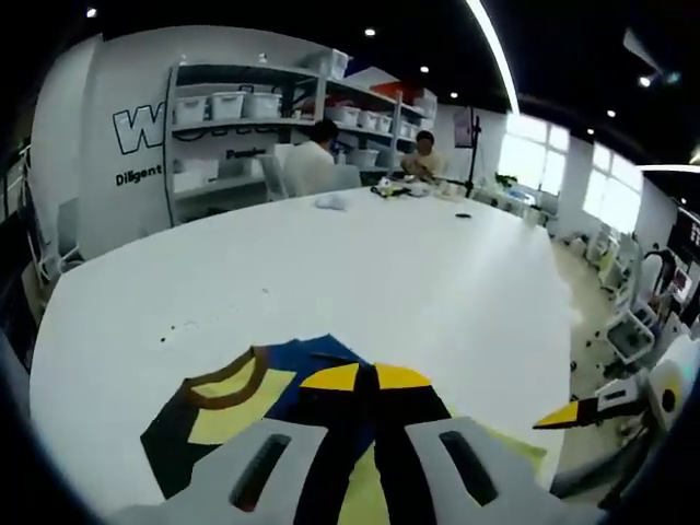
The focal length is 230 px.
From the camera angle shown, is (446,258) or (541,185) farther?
(541,185)

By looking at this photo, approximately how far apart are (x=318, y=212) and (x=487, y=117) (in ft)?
18.310

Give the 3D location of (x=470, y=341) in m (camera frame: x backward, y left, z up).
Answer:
(-0.352, -0.200, -0.137)

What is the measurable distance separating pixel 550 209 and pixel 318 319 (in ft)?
19.069

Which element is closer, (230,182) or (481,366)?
(481,366)

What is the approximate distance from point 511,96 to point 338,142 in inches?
163.69

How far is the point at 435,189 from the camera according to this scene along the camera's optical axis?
1.482 m

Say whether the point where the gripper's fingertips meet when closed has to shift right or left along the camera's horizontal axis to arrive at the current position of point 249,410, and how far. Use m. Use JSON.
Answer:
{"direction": "left", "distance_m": 0.123}

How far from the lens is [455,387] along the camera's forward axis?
0.271 metres

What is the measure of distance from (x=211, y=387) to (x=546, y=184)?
6.026m

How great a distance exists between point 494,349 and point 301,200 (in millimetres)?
967

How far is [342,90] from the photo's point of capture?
2.320 meters

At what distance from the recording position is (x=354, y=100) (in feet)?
9.280

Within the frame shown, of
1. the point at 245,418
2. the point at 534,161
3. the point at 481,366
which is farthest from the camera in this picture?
the point at 534,161

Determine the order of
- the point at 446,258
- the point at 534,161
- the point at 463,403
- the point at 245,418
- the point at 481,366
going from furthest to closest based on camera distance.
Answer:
the point at 534,161
the point at 446,258
the point at 481,366
the point at 463,403
the point at 245,418

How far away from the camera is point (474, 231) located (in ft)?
2.941

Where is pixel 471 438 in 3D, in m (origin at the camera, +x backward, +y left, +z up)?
(-0.044, -0.032, -0.048)

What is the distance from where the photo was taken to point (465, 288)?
0.503 meters

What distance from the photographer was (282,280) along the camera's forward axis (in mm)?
469

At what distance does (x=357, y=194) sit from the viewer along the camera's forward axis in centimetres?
124.5

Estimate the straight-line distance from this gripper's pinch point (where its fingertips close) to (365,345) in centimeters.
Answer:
22.9

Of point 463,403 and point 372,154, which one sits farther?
point 372,154

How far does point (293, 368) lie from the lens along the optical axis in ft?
0.929

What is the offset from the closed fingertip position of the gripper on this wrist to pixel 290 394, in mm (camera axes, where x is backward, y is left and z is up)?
(-121, 78, -111)

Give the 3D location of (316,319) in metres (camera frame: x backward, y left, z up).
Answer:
(-0.379, 0.065, -0.096)

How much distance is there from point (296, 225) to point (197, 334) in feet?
1.670

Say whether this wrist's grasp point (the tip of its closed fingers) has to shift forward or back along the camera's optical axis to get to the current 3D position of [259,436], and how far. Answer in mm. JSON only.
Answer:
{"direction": "back", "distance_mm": 76}
